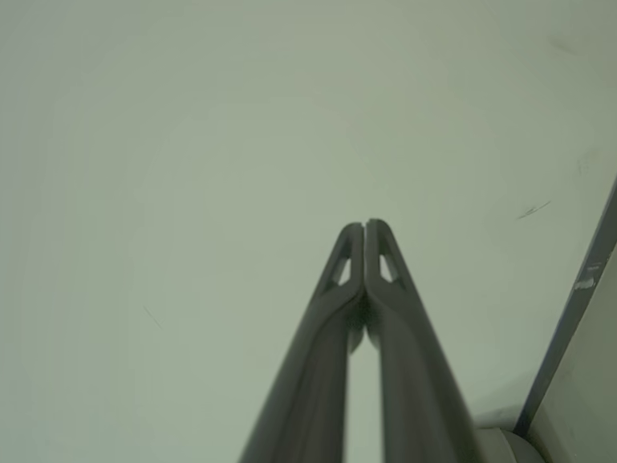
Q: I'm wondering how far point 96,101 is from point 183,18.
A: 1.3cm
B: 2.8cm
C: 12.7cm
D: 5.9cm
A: C
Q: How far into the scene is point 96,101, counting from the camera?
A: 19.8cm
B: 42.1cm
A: B
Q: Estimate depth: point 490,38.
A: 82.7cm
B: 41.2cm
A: B
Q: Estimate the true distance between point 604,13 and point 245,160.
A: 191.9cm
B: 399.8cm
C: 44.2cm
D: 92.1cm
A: C
